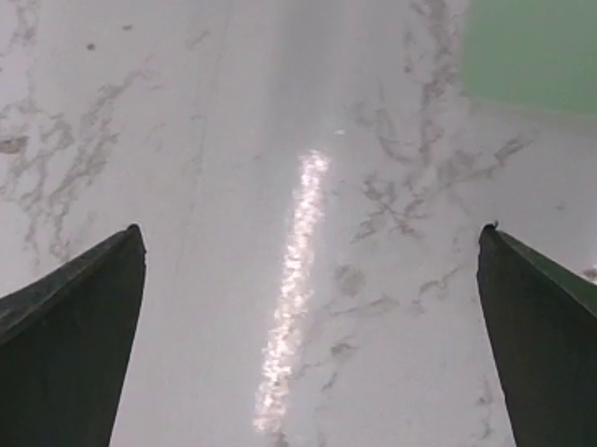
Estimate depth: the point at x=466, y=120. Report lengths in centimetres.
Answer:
The point at x=466, y=120 is at a depth of 25.4 cm.
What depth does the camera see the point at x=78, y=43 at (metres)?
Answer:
Measured from the camera, the point at x=78, y=43 is 0.316 m away.
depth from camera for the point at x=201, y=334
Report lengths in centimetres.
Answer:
The point at x=201, y=334 lies at roughly 30.7 cm from the camera.
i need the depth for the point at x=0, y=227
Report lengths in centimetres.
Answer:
The z-distance from the camera to the point at x=0, y=227 is 34.4 cm.
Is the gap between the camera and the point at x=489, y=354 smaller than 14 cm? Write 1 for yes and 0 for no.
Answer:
0
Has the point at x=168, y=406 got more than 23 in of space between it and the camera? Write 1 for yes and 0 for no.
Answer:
0
